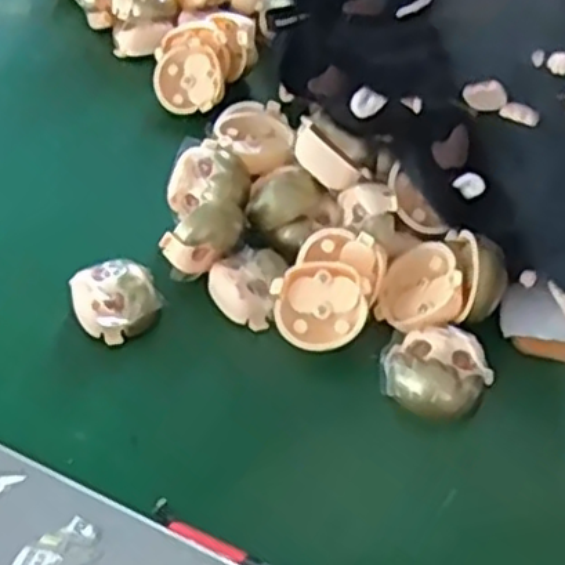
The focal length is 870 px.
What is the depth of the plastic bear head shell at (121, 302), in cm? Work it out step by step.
Endpoints: (76, 318), (153, 281)
Real span ≈ 4.8 cm
Apparent span = √((153 - 76)² + (318 - 281)²) = 85 px
Distance = focal length · real span / apparent span = 870 · 4.8 / 85 = 49.1 cm
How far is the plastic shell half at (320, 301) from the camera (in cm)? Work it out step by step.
Endpoints: (273, 308), (369, 308)
Real span ≈ 5.1 cm
Apparent span = 369 - 273 = 96 px
Distance = focal length · real span / apparent span = 870 · 5.1 / 96 = 46.2 cm
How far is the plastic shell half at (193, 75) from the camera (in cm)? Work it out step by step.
Endpoints: (152, 80), (224, 80)
Real span ≈ 5.0 cm
Apparent span = 224 - 152 = 72 px
Distance = focal length · real span / apparent span = 870 · 5.0 / 72 = 60.4 cm
